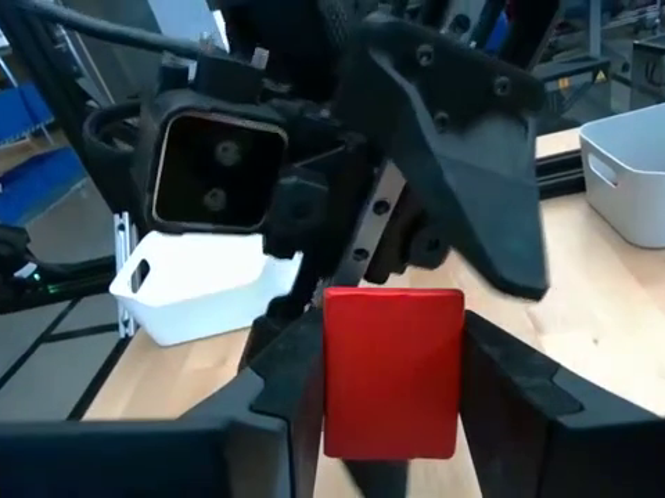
Question: Is the surface at <256, 389> or the surface at <17, 170> the nearer one?
Answer: the surface at <256, 389>

Question: Is the surface at <45, 228> or the surface at <142, 275> the nearer one?
Answer: the surface at <142, 275>

Question: Is the surface at <28, 112> or the surface at <366, 417> the nearer one?
Answer: the surface at <366, 417>

Question: What's the camera's distance to the surface at <322, 407>?
Answer: 85 mm

Question: Find the real distance, not the image one, between the surface at <28, 112> and the surface at <17, 170>.
Answer: 493 mm

Question: Please determine how far apart the surface at <322, 407> and the surface at <142, 275> are.
Answer: 492 mm

